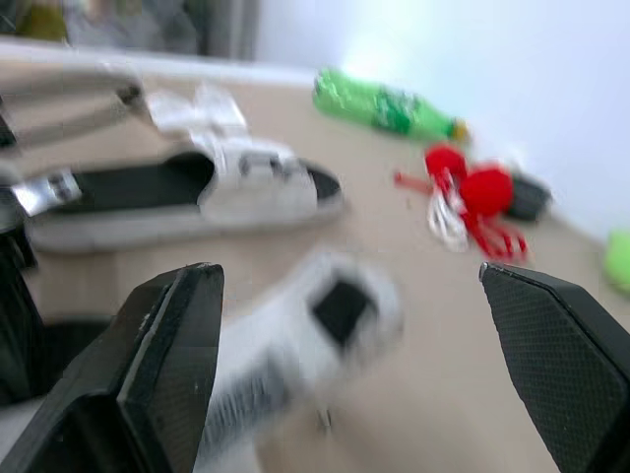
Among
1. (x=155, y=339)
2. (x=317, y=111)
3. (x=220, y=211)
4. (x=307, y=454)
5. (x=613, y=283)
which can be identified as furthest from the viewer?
(x=317, y=111)

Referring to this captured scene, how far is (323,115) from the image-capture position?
2.007ft

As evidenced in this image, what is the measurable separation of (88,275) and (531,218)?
510 mm

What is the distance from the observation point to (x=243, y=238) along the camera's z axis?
1.026 ft

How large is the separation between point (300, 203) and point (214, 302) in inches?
10.38

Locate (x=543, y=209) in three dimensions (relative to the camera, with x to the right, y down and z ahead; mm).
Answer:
(307, -38, 515)

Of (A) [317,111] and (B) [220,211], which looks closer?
(B) [220,211]

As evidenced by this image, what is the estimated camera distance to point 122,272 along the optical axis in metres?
0.257

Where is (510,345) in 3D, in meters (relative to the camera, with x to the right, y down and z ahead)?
(0.045, 0.025, 0.089)

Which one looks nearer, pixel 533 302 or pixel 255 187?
pixel 533 302

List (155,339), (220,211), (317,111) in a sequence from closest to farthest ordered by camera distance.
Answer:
1. (155,339)
2. (220,211)
3. (317,111)

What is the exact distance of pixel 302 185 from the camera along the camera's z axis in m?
0.346

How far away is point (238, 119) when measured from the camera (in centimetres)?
45.0

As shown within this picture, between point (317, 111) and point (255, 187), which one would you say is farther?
point (317, 111)

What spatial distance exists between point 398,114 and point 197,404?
63.1 centimetres

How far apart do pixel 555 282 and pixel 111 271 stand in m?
0.257

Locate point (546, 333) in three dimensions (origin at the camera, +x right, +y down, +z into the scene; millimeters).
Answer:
(45, 19, 74)

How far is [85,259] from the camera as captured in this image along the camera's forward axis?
0.843 feet

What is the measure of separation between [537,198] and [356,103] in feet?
1.028

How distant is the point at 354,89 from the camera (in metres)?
0.641

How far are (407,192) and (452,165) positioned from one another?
0.119m

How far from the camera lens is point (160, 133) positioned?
0.438m

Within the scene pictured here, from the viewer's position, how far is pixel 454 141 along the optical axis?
0.661 meters
